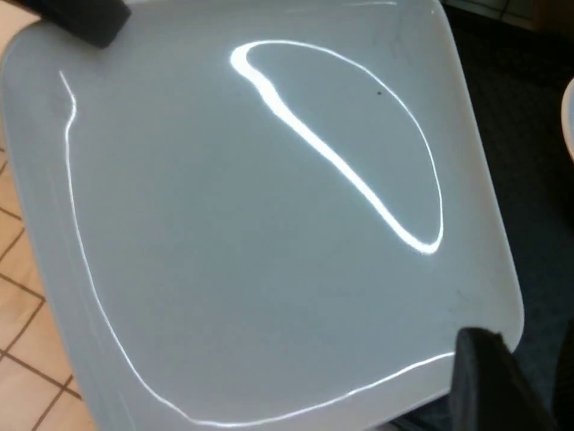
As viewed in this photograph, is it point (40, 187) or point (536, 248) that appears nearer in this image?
point (40, 187)

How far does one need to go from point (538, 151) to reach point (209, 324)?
0.827 ft

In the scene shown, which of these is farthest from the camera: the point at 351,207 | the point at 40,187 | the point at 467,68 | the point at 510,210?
the point at 467,68

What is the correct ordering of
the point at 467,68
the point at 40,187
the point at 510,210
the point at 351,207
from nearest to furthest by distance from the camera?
the point at 40,187
the point at 351,207
the point at 510,210
the point at 467,68

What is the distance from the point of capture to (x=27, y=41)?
0.860 feet

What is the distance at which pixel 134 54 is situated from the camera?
28.5cm

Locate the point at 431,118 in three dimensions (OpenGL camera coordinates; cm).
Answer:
(8.5, 5.7, -31.5)

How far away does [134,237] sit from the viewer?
276mm

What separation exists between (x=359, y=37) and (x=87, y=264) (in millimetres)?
188

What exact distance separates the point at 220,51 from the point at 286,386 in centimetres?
18.0

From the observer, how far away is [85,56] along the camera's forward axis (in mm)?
274

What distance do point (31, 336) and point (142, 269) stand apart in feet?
0.45

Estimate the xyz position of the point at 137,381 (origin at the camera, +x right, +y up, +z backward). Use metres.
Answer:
(-0.070, -0.079, -0.262)

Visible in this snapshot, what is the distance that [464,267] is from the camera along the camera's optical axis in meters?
0.31

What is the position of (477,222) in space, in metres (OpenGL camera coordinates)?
(0.114, -0.004, -0.318)

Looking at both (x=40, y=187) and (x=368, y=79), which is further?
(x=368, y=79)

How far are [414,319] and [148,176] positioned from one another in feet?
0.54

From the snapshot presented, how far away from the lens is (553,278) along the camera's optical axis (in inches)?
12.82

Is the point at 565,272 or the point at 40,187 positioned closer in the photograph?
the point at 40,187

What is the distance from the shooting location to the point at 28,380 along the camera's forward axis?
350 mm

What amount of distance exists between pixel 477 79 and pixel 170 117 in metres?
0.24

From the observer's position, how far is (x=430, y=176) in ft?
1.03

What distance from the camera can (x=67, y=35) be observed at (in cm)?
26.6
